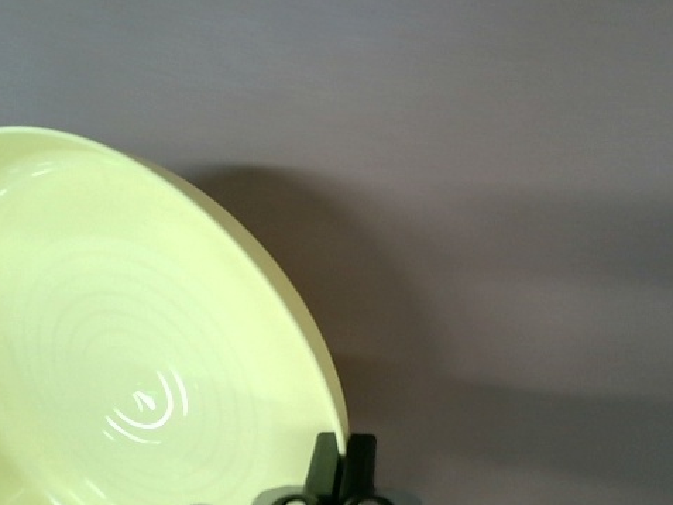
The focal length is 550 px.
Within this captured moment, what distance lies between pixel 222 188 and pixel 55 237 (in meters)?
0.059

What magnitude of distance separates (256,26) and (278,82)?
2.0cm

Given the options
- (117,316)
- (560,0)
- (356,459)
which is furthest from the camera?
(117,316)

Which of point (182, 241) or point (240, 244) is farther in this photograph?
point (182, 241)

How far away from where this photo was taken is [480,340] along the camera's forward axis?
198 mm

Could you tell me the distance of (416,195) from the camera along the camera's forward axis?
19.3 centimetres

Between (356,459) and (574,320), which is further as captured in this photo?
(574,320)

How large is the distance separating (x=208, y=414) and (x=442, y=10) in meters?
0.158

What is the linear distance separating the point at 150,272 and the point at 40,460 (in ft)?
0.346

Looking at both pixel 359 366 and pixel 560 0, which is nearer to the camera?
pixel 560 0

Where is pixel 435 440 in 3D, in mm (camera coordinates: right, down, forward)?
(39, 75, 212)

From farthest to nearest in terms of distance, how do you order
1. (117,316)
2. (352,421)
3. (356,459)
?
(352,421)
(117,316)
(356,459)

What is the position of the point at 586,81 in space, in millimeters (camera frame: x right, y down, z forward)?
(80, -55, 169)

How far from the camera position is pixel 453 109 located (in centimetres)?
18.3

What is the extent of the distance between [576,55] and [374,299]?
0.354 ft

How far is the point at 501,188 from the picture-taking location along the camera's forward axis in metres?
0.184

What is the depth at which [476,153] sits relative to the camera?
0.603ft

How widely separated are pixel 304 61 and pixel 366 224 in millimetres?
61

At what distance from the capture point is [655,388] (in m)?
0.183

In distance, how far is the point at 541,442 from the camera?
0.654 feet

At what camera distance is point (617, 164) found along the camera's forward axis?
17.2cm

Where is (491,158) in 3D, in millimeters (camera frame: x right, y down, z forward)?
(53, -32, 183)

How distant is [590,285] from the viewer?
18.2 centimetres
